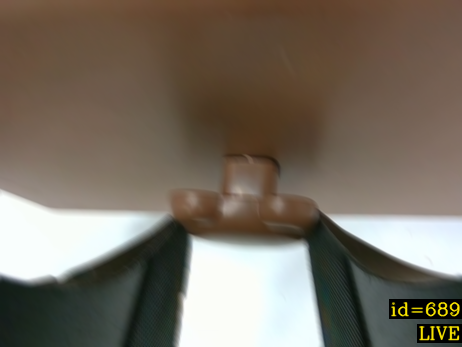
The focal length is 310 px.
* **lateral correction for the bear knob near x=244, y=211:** 0.1 centimeters left
